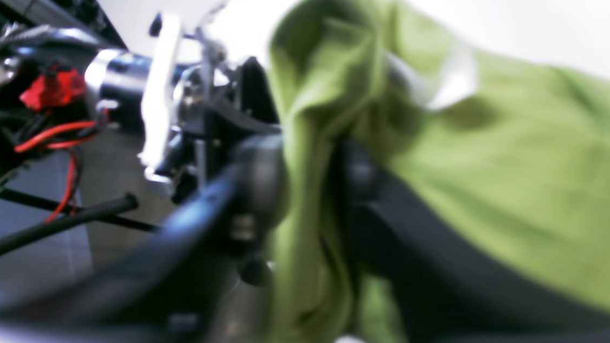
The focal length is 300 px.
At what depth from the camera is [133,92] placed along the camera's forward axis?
0.575 feet

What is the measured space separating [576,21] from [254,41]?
261 mm

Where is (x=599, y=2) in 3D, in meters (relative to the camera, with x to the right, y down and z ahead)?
(0.182, -0.104, 0.178)

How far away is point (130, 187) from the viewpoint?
1.331 meters

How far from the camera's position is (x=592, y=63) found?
0.172 metres

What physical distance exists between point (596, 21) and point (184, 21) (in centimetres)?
24.2

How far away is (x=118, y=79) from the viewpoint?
0.177 meters

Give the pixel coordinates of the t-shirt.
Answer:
[530,184]

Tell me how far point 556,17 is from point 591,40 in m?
0.026

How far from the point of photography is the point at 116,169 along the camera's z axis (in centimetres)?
141.2

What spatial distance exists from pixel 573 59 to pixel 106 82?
0.282m

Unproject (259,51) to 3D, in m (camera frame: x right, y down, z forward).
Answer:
(-0.046, -0.122, 0.303)

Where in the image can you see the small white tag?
(443, 81)

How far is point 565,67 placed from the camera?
175mm

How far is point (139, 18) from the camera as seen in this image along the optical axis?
1.441 ft

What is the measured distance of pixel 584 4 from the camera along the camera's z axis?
0.182m
